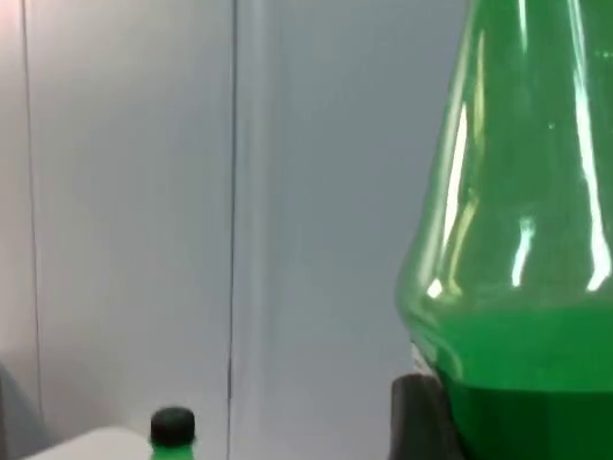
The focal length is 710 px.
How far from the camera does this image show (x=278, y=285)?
0.737 metres

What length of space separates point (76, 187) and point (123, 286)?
0.150m

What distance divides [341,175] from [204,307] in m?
0.255

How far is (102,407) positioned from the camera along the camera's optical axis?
0.983 metres

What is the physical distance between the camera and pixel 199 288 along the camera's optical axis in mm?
817

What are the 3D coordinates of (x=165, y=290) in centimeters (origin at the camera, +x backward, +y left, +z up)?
(-85.8, 17.1, -7.4)

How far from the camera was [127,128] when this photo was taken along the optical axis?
0.854 m

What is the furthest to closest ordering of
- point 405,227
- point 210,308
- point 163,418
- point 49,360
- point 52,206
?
point 49,360
point 52,206
point 210,308
point 405,227
point 163,418

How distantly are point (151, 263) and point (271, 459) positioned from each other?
0.898 feet

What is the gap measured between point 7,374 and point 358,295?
2.364ft

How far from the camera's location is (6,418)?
116.2cm

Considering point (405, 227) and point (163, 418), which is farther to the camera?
point (405, 227)

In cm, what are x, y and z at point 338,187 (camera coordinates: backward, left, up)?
(-66.9, -3.0, 4.0)

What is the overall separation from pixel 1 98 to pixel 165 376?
1.548 feet

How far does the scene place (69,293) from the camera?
0.995 metres

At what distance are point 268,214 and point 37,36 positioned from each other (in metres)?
0.444

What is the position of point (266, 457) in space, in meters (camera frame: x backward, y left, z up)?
(-0.784, 0.044, -0.251)

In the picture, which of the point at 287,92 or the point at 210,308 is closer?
the point at 287,92

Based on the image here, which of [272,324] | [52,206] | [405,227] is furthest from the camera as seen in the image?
[52,206]

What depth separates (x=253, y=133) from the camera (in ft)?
2.378

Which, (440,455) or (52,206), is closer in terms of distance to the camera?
(440,455)

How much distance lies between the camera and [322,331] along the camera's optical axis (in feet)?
2.330

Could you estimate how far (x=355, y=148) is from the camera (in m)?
0.649
